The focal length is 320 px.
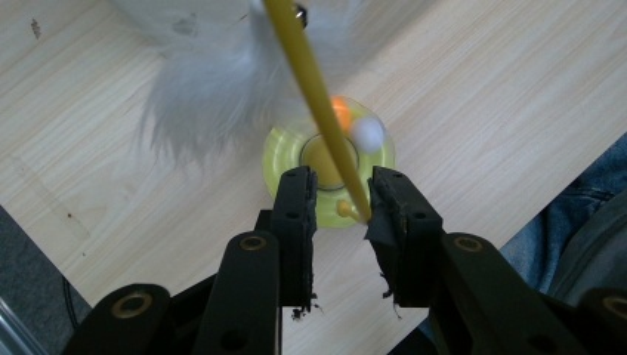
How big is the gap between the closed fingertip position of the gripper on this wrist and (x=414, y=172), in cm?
16.0

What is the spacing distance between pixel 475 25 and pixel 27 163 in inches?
14.74

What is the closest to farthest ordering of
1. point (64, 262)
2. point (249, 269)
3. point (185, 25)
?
point (249, 269), point (185, 25), point (64, 262)

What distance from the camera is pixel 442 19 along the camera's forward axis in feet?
0.86

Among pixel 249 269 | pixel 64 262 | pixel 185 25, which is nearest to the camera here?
pixel 249 269

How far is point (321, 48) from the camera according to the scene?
0.834 feet

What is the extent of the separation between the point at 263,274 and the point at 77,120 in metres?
0.26

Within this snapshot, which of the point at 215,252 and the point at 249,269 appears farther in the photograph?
the point at 215,252

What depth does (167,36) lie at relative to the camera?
0.21 m

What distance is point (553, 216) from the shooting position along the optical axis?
1.025ft

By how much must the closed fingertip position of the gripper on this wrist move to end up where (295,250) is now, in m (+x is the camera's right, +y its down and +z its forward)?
(-0.015, 0.011, -0.034)

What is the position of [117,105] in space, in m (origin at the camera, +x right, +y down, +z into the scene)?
(-0.153, -0.056, 0.251)

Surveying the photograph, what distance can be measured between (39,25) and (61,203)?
0.466 ft

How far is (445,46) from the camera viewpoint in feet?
0.85

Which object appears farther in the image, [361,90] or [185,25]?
[361,90]

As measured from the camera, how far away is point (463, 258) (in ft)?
0.22

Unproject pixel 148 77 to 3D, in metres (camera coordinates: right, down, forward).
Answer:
(-0.130, -0.079, 0.252)

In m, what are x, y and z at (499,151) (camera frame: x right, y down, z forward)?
(0.152, -0.021, 0.259)

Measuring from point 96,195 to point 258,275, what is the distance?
0.800ft

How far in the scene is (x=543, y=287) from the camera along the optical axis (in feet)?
0.93

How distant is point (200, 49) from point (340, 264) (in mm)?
197

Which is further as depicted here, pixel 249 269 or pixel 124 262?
pixel 124 262

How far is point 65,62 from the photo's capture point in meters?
0.25

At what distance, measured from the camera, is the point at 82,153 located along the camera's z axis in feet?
0.82

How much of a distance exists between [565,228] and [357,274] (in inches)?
8.45

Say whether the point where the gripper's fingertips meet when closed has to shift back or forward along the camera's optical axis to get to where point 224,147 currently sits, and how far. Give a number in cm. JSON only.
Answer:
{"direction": "forward", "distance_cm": 13.9}

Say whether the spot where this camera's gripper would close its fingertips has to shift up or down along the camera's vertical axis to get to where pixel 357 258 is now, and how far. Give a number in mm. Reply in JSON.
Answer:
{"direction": "down", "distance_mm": 57}
